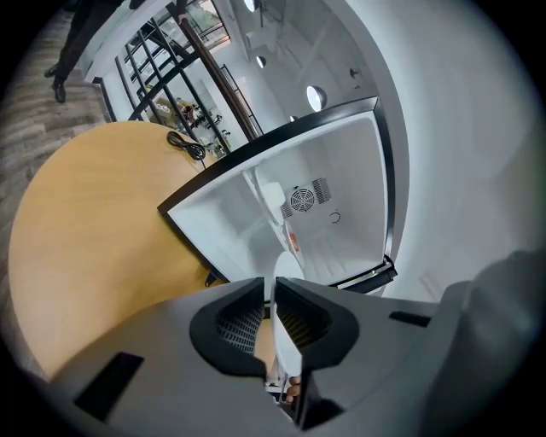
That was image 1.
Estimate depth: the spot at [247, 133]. about 75.6cm
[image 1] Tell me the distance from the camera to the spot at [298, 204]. about 42.2cm
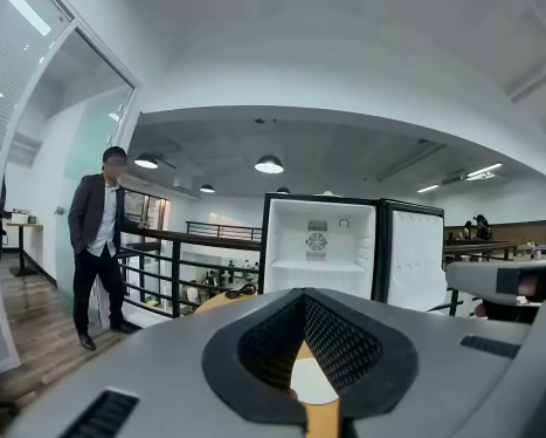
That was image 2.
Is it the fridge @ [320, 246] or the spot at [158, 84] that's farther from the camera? the spot at [158, 84]
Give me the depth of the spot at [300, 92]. about 131.0cm
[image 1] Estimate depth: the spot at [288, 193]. about 41.0cm
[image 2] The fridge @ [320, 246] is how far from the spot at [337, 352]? about 70.7cm
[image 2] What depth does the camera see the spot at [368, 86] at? about 123.4cm
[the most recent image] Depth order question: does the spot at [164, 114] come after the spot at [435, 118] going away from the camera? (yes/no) yes
